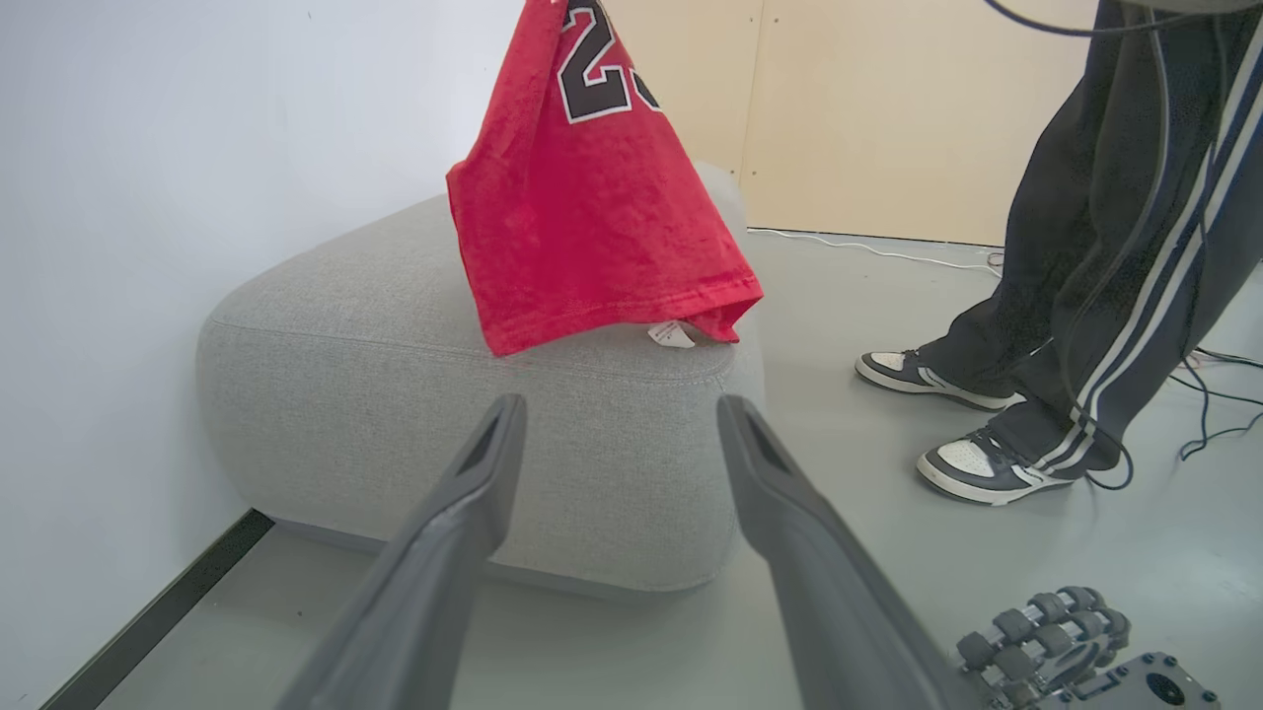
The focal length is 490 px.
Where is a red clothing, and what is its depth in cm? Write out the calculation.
Location: (598, 248)
Opposite edges: (463, 264), (680, 143)
Size in the image = √((680 - 463)² + (264 - 143)²) = 248 px
True size ≈ 16.4 cm
Distance from the camera = focal length · true size / size in the image = 490 · 16.4 / 248 = 32.4 cm
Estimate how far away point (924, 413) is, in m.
0.923
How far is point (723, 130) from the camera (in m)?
1.817
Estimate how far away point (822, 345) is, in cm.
116.6
